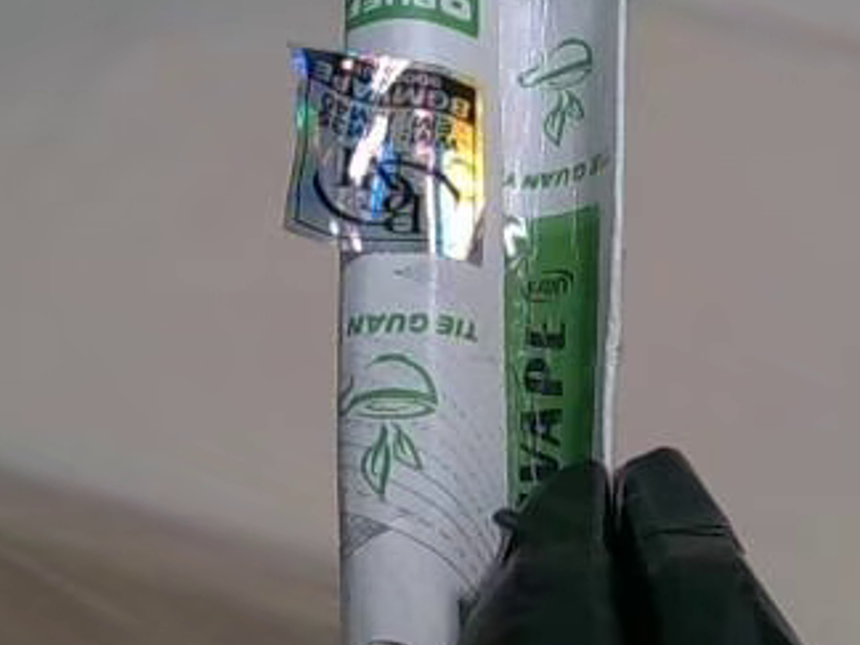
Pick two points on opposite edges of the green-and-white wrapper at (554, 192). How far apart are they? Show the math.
Actual span ≈ 1.4 cm
Endpoints: (504, 194), (620, 190)
Span in the image = √((620 - 504)² + (194 - 190)²) = 116 px
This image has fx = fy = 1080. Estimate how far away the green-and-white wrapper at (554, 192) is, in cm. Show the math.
Depth = focal length · actual span / span in the image = 1080 · 1.4 / 116 = 13.0 cm
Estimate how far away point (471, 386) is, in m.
0.116
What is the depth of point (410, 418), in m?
0.110
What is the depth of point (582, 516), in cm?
9.2
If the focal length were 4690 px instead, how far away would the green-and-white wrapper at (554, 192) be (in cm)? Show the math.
Depth = focal length · actual span / span in the image = 4690 · 1.4 / 116 = 56.6 cm
